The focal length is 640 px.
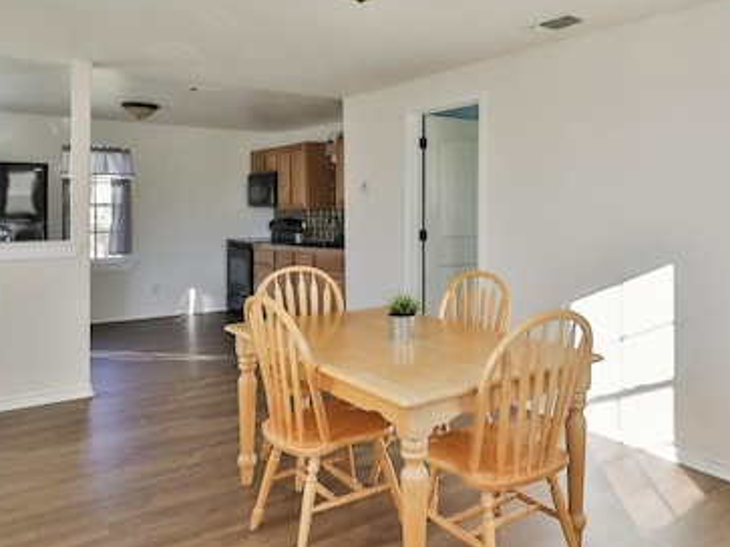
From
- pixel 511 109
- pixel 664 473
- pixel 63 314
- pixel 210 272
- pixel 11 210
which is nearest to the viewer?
pixel 664 473

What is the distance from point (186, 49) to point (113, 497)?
2.53 metres

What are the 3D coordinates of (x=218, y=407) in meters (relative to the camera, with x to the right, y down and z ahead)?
(-0.90, 0.83, 4.36)

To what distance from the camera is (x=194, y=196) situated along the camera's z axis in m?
8.10

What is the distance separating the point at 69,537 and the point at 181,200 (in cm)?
569

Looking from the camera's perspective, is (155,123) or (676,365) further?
(155,123)

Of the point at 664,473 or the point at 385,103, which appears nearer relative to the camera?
the point at 664,473

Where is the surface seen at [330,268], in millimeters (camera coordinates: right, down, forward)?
(-299, -59, 6211)

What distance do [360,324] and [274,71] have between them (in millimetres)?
2346

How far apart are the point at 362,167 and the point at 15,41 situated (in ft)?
8.31

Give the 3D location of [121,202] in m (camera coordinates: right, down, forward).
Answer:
(-2.66, -0.82, 7.58)

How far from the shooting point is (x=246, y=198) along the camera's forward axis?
27.7 ft

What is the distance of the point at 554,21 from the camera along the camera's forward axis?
315 centimetres

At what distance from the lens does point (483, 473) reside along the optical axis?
2.09 m

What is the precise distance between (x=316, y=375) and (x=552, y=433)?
0.83 meters

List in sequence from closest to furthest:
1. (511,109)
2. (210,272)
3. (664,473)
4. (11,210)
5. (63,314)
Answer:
(664,473) < (511,109) < (63,314) < (11,210) < (210,272)

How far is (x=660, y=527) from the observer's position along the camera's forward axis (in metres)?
2.51

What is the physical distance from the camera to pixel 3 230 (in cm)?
694

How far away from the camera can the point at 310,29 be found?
3.48 meters

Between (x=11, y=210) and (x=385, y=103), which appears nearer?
(x=385, y=103)

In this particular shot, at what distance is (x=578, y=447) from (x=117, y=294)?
6.51m

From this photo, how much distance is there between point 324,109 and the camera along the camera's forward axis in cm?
650

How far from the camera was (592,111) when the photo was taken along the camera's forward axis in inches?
133
